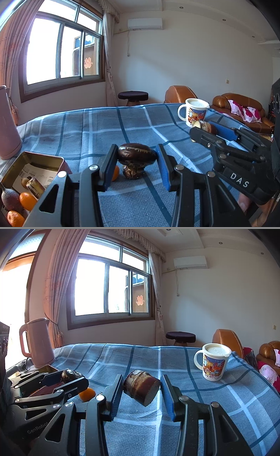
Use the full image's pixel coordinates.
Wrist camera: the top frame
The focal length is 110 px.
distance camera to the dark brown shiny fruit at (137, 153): 9.6 cm
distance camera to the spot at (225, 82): 202.7 cm
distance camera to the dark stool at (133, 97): 201.3 cm
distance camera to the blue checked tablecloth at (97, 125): 33.3 cm
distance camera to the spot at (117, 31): 205.7 cm
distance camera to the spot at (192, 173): 6.6 cm
